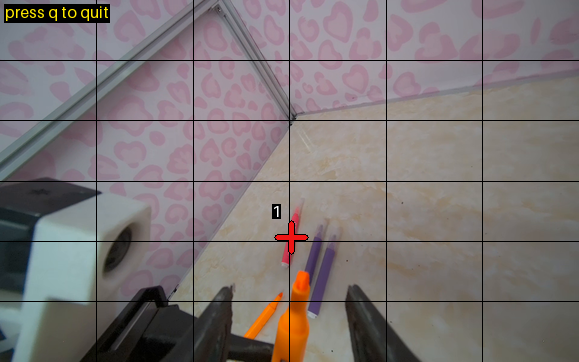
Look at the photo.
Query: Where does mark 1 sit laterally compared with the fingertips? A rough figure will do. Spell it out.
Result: right: ten millimetres
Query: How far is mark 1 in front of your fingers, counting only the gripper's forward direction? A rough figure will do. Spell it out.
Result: two hundred forty-eight millimetres
